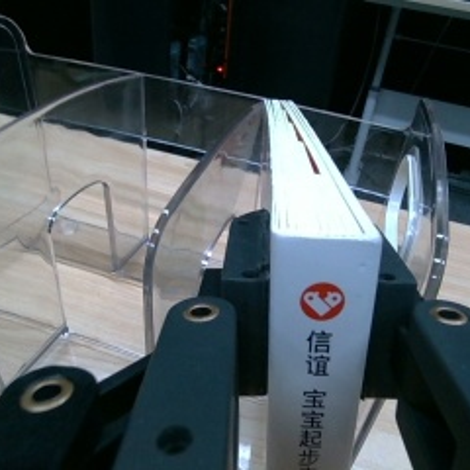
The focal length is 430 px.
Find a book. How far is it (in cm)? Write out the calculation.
Position in the image: (322, 235)
Opposite edges: (269, 284), (376, 284)
Apparent span = 376 − 269 = 107 px
Physical span ≈ 1.8 cm
Distance = focal length × physical span ÷ apparent span = 430 × 1.8 ÷ 107 = 7.2 cm
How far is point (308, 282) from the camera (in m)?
0.07
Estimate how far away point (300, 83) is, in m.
1.56
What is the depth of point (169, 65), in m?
1.58
